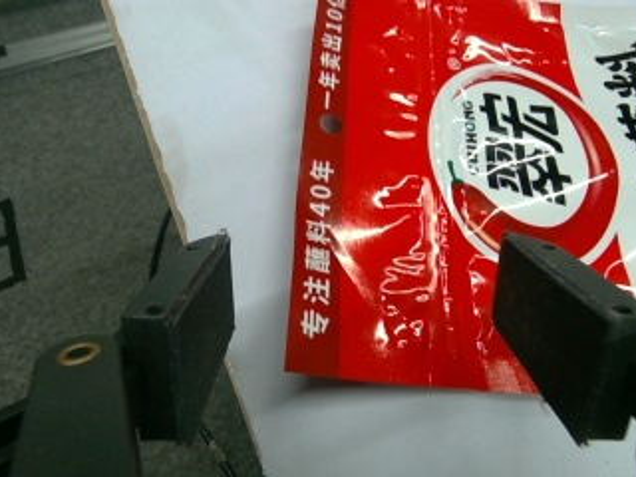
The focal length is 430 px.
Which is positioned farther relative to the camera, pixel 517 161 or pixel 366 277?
pixel 517 161

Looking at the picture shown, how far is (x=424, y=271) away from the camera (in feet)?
0.41

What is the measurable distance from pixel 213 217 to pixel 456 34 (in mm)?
119

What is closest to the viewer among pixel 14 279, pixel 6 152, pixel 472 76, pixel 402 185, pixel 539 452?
pixel 539 452

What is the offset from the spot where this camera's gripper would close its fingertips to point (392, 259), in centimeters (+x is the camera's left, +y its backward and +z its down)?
(-1.2, -1.1, -0.1)

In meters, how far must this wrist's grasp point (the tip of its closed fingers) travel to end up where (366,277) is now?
0.009

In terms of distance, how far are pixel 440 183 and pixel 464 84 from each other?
4.7cm

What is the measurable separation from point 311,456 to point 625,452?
75mm

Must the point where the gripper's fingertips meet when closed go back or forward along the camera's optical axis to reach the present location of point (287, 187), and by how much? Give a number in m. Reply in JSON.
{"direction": "forward", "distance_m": 0.032}

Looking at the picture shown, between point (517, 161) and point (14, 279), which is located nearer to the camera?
point (517, 161)

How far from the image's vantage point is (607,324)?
6.4 centimetres

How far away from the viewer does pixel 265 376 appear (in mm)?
116

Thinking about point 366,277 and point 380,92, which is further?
point 380,92

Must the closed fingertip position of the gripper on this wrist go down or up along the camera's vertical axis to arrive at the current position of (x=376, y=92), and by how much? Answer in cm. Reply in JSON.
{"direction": "up", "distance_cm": 5.9}

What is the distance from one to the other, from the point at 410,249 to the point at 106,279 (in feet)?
2.50

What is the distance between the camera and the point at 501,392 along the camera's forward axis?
0.12m

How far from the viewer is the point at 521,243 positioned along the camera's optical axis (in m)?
0.09

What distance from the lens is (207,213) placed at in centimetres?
14.0

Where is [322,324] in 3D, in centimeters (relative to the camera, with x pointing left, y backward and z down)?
(-0.1, -11.4, 2.3)

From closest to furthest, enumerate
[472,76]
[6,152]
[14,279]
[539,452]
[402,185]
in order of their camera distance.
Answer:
[539,452] < [402,185] < [472,76] < [14,279] < [6,152]

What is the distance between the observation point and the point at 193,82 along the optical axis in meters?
0.17

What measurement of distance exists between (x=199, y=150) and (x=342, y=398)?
0.10m

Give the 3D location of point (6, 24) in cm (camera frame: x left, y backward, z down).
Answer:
(78.3, -107.8, -53.8)

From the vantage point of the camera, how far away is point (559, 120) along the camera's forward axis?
0.15 m

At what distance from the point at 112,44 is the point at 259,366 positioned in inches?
46.05

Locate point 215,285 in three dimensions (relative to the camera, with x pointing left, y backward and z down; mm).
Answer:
(20, -85, 9)

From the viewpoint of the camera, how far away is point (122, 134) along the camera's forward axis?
3.011 ft
